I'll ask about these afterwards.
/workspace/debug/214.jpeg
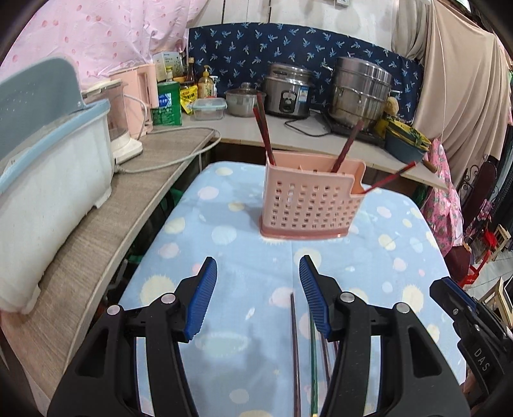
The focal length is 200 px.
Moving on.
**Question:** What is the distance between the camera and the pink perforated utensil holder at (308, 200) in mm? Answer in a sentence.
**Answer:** The pink perforated utensil holder at (308, 200) sits 308 millimeters from the camera.

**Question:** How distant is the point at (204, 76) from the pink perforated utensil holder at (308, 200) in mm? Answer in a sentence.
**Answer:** distance from the pink perforated utensil holder at (308, 200) to the point at (204, 76) is roughly 924 millimeters

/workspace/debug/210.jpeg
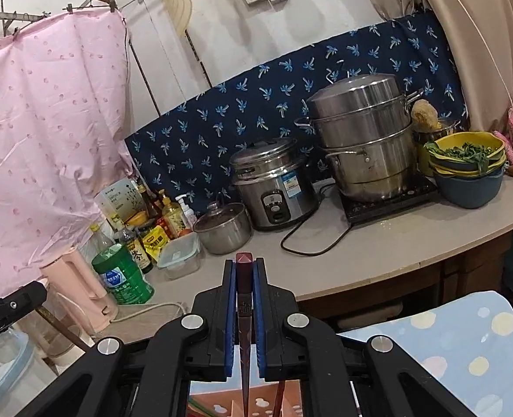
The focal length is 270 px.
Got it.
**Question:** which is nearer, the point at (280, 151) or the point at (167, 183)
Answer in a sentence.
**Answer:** Between the point at (280, 151) and the point at (167, 183), the lens is nearest to the point at (280, 151).

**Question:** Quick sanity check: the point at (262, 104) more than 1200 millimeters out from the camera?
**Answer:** no

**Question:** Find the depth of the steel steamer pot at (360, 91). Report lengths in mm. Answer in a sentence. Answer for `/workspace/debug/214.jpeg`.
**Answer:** The camera sees the steel steamer pot at (360, 91) at a depth of 625 millimeters.

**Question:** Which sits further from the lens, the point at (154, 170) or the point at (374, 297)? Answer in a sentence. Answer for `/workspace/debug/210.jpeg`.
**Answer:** Between the point at (374, 297) and the point at (154, 170), the one lying at greater depth is the point at (154, 170).

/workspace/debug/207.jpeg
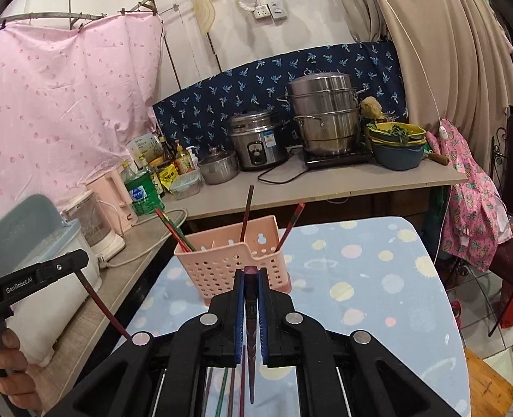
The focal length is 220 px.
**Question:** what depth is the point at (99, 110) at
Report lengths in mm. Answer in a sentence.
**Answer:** From the lens, the point at (99, 110) is about 785 millimeters away.

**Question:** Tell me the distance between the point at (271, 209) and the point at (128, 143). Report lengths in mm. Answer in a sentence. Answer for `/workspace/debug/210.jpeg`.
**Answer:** Between the point at (271, 209) and the point at (128, 143), the distance is 770 millimeters.

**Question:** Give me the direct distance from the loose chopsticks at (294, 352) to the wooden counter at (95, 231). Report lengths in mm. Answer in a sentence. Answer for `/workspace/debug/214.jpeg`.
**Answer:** Measured in 3D, the distance from the loose chopsticks at (294, 352) to the wooden counter at (95, 231) is 364 millimeters.

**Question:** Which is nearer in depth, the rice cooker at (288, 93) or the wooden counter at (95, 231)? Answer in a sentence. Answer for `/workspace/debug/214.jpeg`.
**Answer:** Out of the rice cooker at (288, 93) and the wooden counter at (95, 231), closest to the camera is the wooden counter.

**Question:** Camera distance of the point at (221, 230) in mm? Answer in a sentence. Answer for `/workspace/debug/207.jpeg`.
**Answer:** The camera is separated from the point at (221, 230) by 408 millimeters.

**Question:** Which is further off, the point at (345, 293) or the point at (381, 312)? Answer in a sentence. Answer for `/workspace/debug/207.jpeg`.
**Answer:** Depth comparison of the point at (345, 293) and the point at (381, 312): the farther is the point at (345, 293).

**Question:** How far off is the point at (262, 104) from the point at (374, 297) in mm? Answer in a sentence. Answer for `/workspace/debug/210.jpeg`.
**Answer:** Measured in 3D, the distance from the point at (374, 297) to the point at (262, 104) is 766 millimeters.

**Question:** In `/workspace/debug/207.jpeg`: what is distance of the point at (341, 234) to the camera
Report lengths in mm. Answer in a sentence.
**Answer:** Relative to the camera, the point at (341, 234) sits at a depth of 511 millimeters.

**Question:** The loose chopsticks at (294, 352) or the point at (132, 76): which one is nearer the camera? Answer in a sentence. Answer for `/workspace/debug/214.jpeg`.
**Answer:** Comparing how far the loose chopsticks at (294, 352) and the point at (132, 76) are from the camera, the nearer is the loose chopsticks at (294, 352).

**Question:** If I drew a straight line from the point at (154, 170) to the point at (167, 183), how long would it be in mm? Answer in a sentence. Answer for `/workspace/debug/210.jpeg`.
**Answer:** A string stretched from the point at (154, 170) to the point at (167, 183) would measure 83 millimeters.

